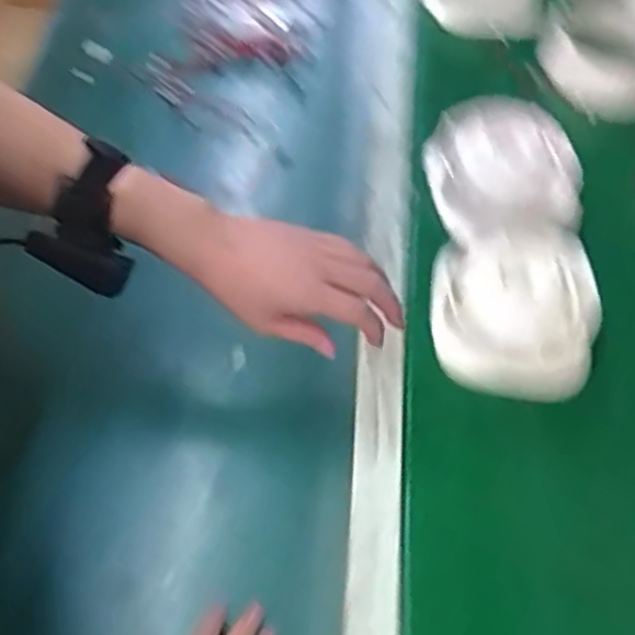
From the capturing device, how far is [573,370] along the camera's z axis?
0.63 meters

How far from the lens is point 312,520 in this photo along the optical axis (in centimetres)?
59.6

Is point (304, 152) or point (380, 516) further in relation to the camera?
point (304, 152)

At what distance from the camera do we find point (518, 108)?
739 mm

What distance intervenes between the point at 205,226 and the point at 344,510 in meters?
0.26

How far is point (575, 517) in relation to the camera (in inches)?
24.34

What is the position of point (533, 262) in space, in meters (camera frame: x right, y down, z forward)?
(0.187, -0.047, 0.637)

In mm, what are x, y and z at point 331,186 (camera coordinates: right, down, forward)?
(15, -135, 759)

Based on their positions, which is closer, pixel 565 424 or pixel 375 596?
pixel 375 596

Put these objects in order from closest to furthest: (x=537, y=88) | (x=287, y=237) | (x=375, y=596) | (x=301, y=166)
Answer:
(x=287, y=237), (x=375, y=596), (x=301, y=166), (x=537, y=88)

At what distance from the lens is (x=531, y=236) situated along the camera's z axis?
654mm

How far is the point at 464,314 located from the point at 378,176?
19.9 cm

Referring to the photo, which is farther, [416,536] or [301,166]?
[301,166]

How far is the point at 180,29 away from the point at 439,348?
0.51 m

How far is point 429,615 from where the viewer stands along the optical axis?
0.58 metres

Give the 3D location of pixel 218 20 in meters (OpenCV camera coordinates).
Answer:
(-0.118, -0.356, 0.876)

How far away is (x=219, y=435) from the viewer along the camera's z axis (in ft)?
2.05

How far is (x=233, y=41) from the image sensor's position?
2.811 feet

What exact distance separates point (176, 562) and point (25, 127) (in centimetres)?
34.7

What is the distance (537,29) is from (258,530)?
65.3 cm

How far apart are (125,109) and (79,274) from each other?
13.67 inches

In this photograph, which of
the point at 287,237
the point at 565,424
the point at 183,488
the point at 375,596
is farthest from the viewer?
the point at 565,424

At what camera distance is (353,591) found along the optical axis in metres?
0.56
